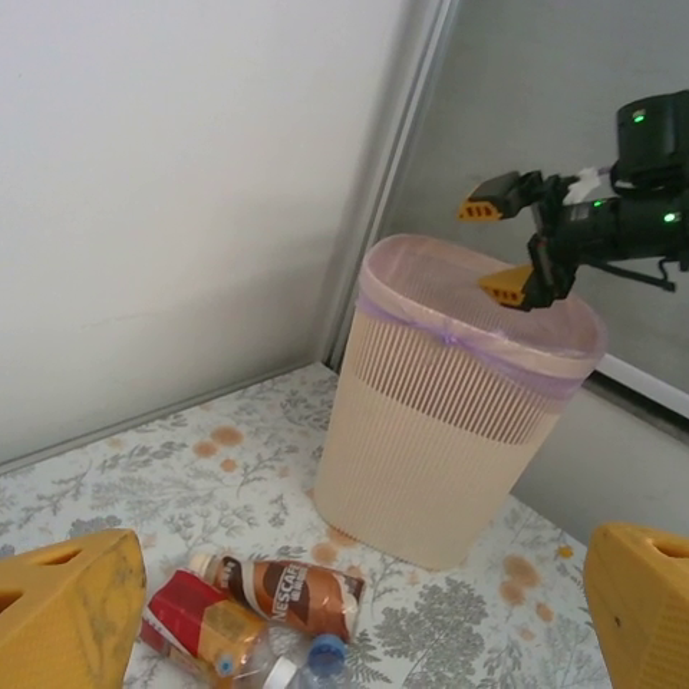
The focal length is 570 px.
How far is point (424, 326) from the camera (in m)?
0.490
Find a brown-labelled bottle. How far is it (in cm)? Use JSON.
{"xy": [289, 589], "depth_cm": 49.9}
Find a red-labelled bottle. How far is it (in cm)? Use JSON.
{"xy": [203, 632], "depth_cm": 44.3}
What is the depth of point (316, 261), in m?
0.931
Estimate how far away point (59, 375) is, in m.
0.655
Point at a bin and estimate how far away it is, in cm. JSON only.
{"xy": [431, 432], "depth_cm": 54.1}
